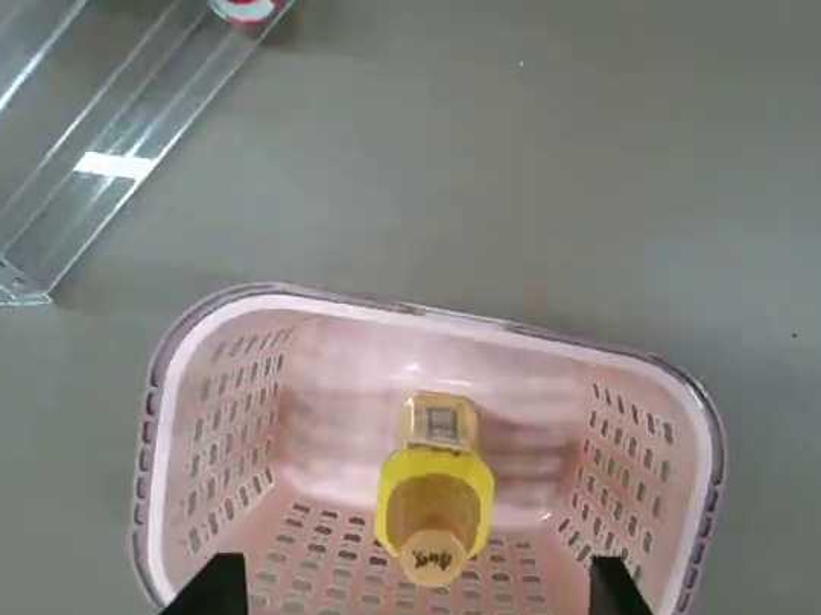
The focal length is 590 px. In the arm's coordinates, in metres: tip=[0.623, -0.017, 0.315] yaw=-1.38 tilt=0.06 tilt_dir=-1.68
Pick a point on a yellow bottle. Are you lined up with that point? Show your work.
Yellow bottle: at (437, 492)
Going straight down, the gripper lands at: (426, 380)
Gap right in the image: about 0.005 m
Gap up in the image: about -0.026 m
Image right, in the arm's axes = (cos(yaw), sin(yaw)) = (cos(-1.38), sin(-1.38)) = (0.190, -0.982)
Image up, in the arm's axes = (-sin(yaw), cos(yaw)) = (0.982, 0.190)
Move = gap right * image right + gap up * image up = 0.005 * (0.190, -0.982) + (-0.026) * (0.982, 0.190) = (-0.025, -0.010) m
Target = tip + move = (0.623, -0.017) + (-0.025, -0.010) = (0.598, -0.027) m
Length of the move = sqrt((-0.025)^2 + (-0.010)^2) = 0.027 m
Lined up (within 0.02 m)? 0.027 >= 0.02, so no
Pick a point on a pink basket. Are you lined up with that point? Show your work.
Pink basket: at (321, 606)
Going straight down, the gripper lands at: (426, 380)
Gap right in the image: about -0.065 m
Gap up in the image: about -0.118 m
Image right, in the arm's axes = (cos(yaw), sin(yaw)) = (cos(-1.38), sin(-1.38)) = (0.190, -0.982)
Image up, in the arm's axes = (-sin(yaw), cos(yaw)) = (0.982, 0.190)
Move = gap right * image right + gap up * image up = -0.065 * (0.190, -0.982) + (-0.118) * (0.982, 0.190) = (-0.128, 0.041) m
Target = tip + move = (0.623, -0.017) + (-0.128, 0.041) = (0.495, 0.024) m
Length of the move = sqrt((-0.128)^2 + 0.041^2) = 0.134 m
Lined up (within 0.02 m)? 0.134 >= 0.02, so no
